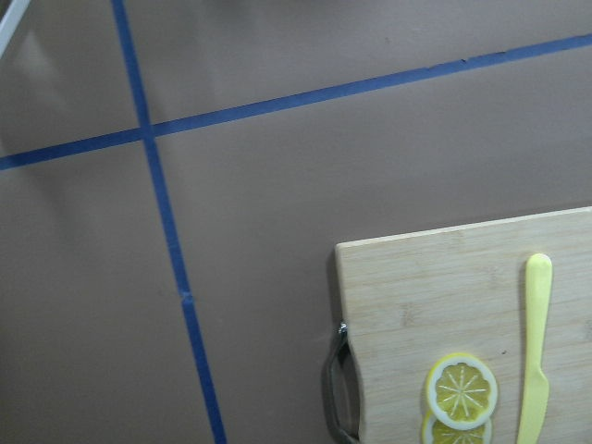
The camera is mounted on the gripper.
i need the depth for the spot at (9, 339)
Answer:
34.6 centimetres.
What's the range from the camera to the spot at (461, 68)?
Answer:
36.3 centimetres.
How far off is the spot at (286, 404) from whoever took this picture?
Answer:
36.1 centimetres.
